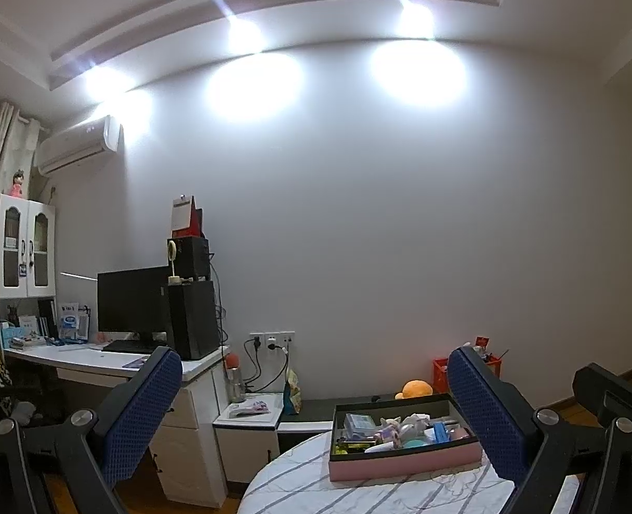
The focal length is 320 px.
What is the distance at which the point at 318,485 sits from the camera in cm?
44.8

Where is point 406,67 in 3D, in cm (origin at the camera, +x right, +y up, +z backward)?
(57.8, 119.3, -171.5)

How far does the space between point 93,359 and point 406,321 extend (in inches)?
64.89

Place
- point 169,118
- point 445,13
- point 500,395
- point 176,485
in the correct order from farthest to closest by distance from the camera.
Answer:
point 169,118
point 445,13
point 176,485
point 500,395

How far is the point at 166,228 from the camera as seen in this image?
5.750 feet

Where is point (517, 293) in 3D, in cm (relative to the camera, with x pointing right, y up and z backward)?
(116.1, -20.8, -156.9)

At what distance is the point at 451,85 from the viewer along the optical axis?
168.5cm

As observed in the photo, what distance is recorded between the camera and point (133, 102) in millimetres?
1860

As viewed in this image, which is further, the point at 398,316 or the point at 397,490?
the point at 398,316

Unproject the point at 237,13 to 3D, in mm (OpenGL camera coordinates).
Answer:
(-445, 1388, -1400)

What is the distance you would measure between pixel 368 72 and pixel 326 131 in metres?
0.51

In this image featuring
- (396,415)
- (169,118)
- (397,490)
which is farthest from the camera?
(169,118)

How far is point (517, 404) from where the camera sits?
0.217 ft

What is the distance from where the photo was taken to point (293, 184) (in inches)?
67.16

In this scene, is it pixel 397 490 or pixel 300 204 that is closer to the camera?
pixel 397 490

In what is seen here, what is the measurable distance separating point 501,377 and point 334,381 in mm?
982

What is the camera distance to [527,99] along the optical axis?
1639 millimetres

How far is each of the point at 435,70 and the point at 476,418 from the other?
2.17m

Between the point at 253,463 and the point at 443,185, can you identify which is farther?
the point at 443,185

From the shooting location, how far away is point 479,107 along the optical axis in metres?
1.66

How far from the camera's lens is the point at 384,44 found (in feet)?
5.71

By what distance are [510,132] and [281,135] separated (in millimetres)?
1428

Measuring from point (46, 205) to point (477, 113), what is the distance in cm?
308.6
